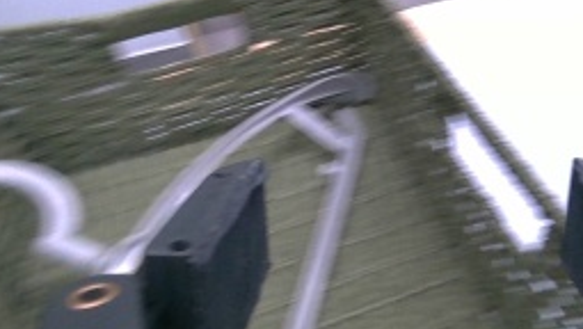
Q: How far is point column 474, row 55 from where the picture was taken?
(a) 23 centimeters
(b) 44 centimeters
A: b
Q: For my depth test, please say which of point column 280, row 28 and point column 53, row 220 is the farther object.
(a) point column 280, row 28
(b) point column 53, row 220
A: a
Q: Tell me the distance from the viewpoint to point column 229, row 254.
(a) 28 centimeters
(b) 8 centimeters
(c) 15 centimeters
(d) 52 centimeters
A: b
